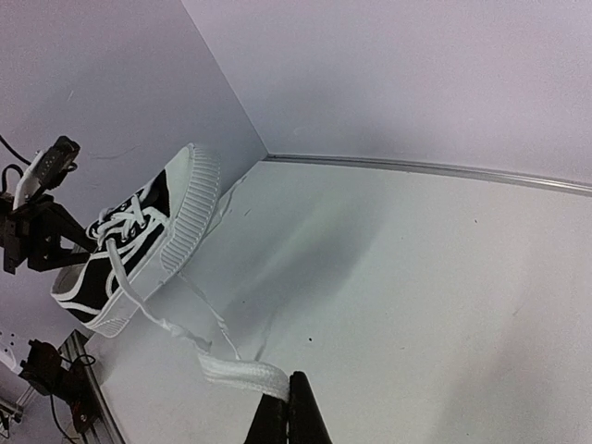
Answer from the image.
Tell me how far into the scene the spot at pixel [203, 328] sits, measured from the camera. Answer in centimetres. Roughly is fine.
about 52 centimetres

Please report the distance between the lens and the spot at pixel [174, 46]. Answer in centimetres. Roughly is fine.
about 71 centimetres

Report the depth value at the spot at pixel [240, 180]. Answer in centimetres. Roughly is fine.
about 87 centimetres

